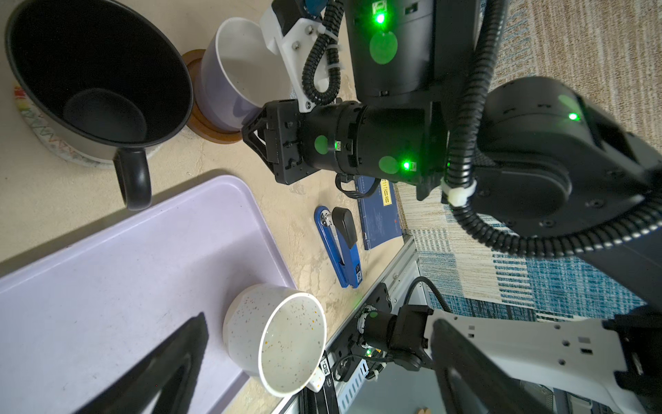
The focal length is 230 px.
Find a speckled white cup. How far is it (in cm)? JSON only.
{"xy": [290, 311], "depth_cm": 28.1}
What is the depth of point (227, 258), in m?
0.286
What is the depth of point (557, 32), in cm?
38.3
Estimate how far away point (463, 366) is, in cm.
7.7
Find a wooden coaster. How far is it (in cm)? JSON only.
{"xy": [198, 122], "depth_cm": 27.0}
